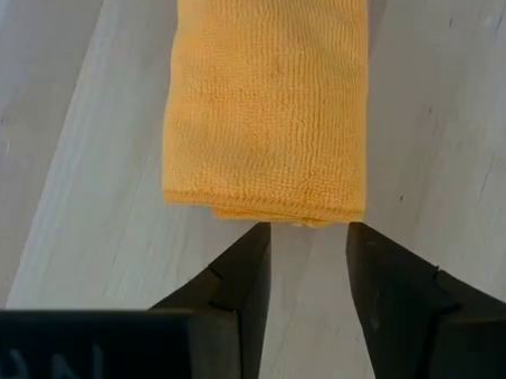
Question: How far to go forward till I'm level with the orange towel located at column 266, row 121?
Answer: 4.6 centimeters

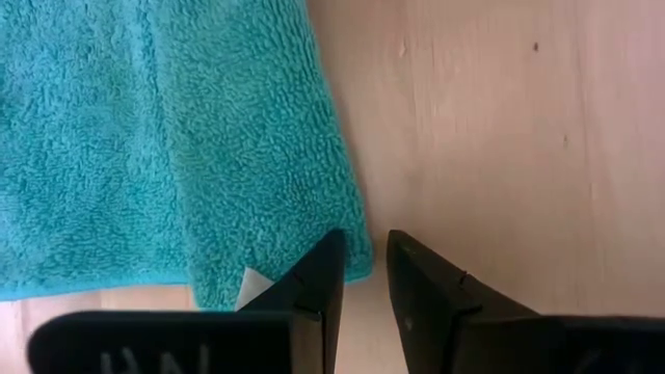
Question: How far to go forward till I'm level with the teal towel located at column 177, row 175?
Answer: 2.3 centimeters

